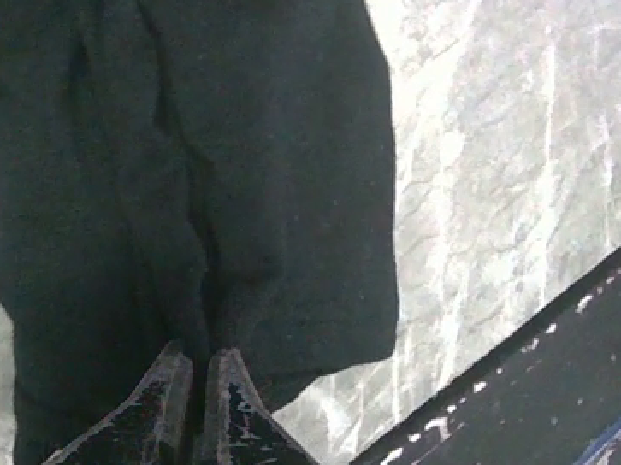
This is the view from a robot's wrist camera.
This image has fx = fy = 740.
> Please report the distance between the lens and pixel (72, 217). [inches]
It's roughly 6.1 inches from the lens.
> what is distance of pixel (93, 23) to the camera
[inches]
Somewhere near 6.1 inches.
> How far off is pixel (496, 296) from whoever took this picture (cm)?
26.1 centimetres or so.
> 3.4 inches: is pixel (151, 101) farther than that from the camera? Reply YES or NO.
YES.
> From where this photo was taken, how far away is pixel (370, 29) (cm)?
Roughly 20.1 centimetres.
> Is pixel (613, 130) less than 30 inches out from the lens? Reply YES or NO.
YES.
